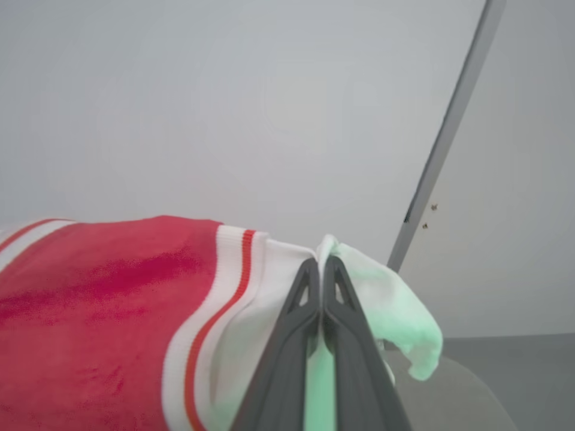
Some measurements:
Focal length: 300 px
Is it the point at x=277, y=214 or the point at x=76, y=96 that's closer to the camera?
the point at x=76, y=96
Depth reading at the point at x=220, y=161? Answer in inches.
Roughly 12.9 inches.
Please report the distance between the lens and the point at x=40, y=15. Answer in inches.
About 9.8 inches.
